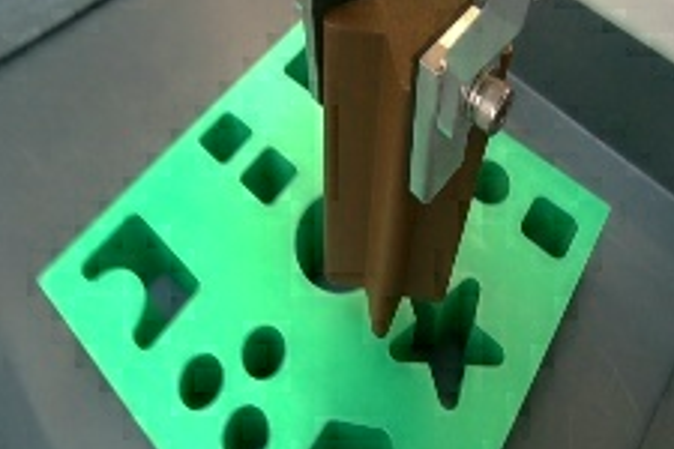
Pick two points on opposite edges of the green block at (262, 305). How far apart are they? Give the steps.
Actual span ≈ 24.1 cm
Opposite edges: (93, 221), (508, 429)
Span in pixels = √((508 − 93)² + (429 − 221)²) = 464 px
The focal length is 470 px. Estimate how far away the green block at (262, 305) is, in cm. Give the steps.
Distance from the camera = focal length × actual span / span in pixels = 470 × 24.1 / 464 = 24.4 cm
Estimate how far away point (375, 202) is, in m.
0.16
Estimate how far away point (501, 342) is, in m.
0.23
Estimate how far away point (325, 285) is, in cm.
30.3
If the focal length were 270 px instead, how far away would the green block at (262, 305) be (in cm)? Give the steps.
Distance from the camera = focal length × actual span / span in pixels = 270 × 24.1 / 464 = 14.0 cm
